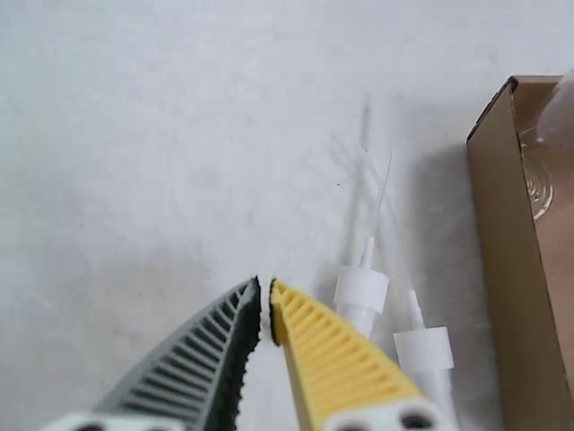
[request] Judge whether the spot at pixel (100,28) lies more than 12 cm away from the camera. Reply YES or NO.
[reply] YES.
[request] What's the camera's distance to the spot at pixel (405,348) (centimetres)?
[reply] Close to 17.1 cm.
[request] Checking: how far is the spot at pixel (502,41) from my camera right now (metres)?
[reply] About 0.243 m.
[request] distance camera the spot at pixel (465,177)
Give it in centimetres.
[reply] Depth: 21.0 cm.
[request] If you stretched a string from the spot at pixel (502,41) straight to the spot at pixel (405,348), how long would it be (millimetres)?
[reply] It comes to 192 mm.
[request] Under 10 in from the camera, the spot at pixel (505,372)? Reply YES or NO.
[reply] YES.
